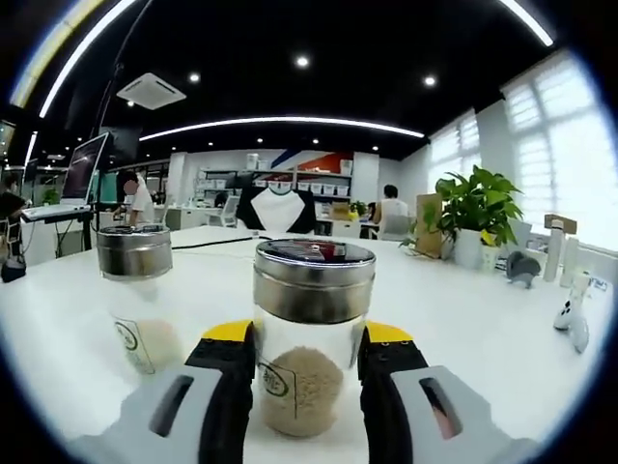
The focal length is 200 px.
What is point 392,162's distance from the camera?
5.10 m

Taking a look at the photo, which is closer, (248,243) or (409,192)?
(248,243)

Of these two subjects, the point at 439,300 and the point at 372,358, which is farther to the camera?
the point at 439,300

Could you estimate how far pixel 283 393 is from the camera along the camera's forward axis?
7.9 cm

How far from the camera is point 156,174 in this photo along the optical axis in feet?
15.34

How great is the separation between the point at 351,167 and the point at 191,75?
4.16 meters

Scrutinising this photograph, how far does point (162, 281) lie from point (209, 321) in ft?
0.46

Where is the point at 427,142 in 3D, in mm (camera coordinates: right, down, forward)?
(2575, -1902, 3529)

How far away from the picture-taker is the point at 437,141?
3091 millimetres

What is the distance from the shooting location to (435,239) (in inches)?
25.48

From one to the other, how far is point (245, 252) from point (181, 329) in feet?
1.31

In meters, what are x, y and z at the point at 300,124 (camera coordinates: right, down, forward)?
(-0.153, -2.495, 4.299)

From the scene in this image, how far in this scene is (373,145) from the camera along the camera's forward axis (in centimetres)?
479.8

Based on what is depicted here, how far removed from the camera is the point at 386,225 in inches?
98.79

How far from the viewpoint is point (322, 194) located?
497.1cm

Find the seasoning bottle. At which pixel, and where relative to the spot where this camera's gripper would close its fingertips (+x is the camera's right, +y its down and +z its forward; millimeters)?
(309, 333), offset (-10, -16, -56)

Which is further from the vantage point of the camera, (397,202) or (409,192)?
(409,192)

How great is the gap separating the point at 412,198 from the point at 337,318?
498.1 centimetres
